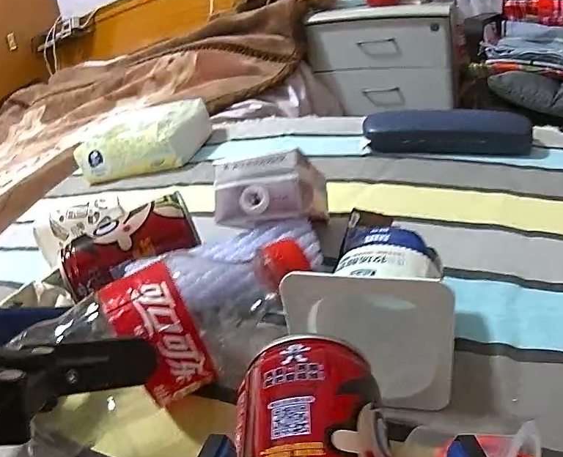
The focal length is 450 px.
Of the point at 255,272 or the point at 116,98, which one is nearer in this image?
the point at 255,272

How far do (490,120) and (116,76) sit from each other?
4.319 ft

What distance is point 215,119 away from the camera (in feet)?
2.858

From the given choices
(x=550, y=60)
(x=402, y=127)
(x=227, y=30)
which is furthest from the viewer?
(x=227, y=30)

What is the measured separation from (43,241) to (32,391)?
0.253 metres

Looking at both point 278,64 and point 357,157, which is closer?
point 357,157

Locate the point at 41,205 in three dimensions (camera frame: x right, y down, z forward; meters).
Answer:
(-0.290, -0.042, 0.495)

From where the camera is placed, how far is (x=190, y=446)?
16.9cm

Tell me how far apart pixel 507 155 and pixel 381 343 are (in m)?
0.262

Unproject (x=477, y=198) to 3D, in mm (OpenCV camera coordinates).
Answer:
(132, -25, 289)

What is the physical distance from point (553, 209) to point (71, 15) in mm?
2374

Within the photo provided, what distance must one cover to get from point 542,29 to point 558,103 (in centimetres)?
29.7

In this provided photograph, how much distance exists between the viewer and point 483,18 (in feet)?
2.851

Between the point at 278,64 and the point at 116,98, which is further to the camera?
the point at 116,98

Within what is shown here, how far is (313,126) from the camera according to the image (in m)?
0.464

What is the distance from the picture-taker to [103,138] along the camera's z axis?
46.2cm

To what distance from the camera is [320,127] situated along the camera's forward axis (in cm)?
45.7

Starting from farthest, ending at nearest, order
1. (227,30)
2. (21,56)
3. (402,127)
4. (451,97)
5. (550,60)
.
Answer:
(21,56) → (227,30) → (451,97) → (550,60) → (402,127)

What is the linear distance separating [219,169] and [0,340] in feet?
0.496

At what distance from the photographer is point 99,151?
0.466m

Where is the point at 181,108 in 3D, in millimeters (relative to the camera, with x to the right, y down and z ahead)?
(-109, -134, 475)

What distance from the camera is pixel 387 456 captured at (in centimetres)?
11.4

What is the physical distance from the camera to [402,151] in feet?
1.220
